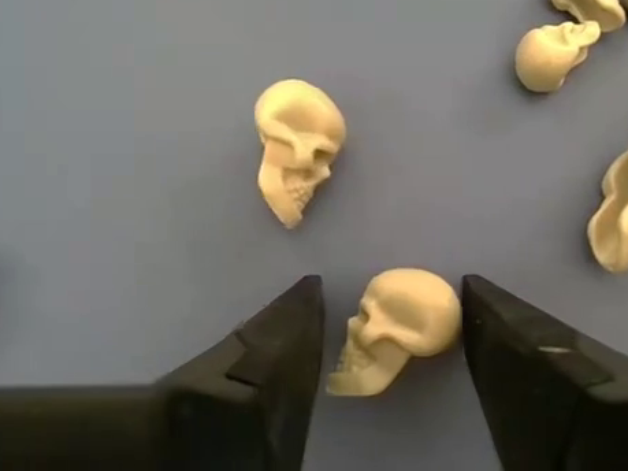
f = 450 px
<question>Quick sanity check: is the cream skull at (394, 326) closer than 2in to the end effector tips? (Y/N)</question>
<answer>Y</answer>
